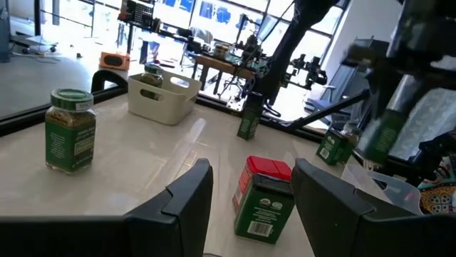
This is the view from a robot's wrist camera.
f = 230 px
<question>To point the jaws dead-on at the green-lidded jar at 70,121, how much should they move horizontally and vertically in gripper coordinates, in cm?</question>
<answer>23.5 centimetres left, 4.0 centimetres down</answer>
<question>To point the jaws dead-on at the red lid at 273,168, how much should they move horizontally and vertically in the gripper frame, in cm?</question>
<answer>5.0 centimetres right, 10.5 centimetres down</answer>
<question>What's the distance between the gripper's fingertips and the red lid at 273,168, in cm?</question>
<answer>22.6 centimetres</answer>
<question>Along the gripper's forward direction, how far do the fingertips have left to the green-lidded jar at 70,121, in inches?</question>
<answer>8.2 inches</answer>
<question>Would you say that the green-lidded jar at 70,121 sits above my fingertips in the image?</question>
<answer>yes</answer>
